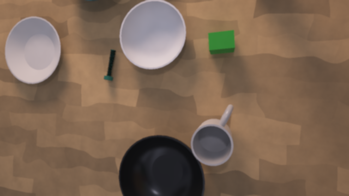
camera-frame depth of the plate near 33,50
512 millimeters
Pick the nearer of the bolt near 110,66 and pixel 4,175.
The bolt near 110,66
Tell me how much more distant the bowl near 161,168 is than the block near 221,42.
66 millimeters
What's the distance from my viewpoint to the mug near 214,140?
420 millimeters
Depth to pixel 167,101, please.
444 millimeters
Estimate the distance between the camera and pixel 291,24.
391 millimeters
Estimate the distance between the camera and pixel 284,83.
395 millimeters
